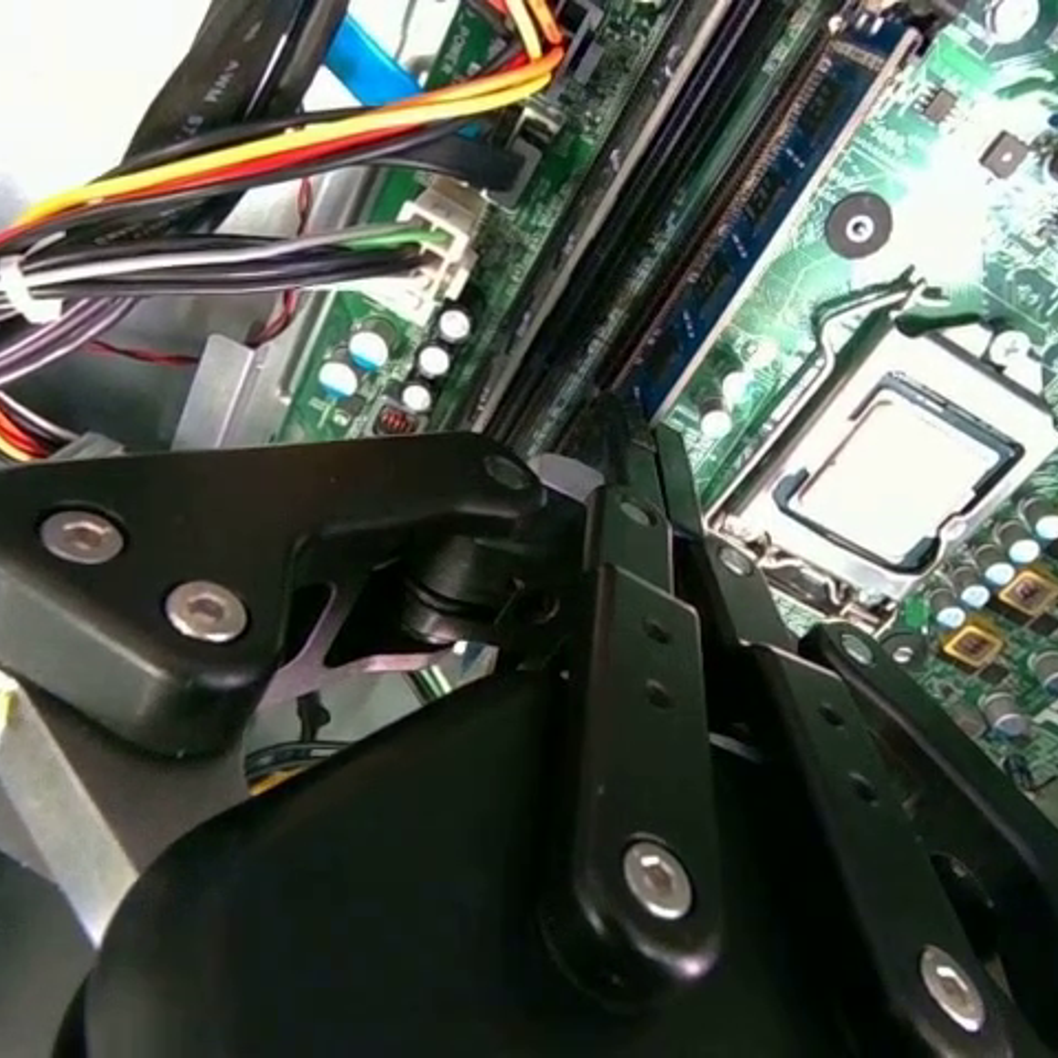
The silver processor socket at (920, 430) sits 17.6 cm from the camera.
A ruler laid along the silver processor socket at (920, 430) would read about 6.8 cm.
